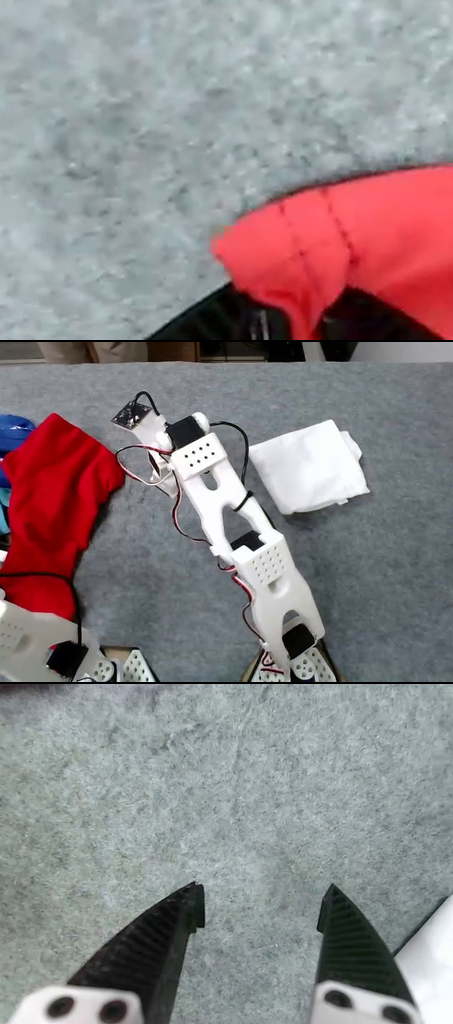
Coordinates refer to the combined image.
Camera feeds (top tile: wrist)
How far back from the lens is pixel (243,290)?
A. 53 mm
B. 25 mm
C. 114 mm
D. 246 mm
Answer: C
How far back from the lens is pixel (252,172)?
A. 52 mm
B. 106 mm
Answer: B
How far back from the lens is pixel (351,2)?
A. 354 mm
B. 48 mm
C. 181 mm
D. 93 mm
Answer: D
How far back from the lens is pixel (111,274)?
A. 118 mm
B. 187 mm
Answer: A
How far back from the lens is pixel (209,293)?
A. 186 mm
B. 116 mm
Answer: B
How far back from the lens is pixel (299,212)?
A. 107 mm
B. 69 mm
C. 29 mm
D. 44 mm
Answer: A
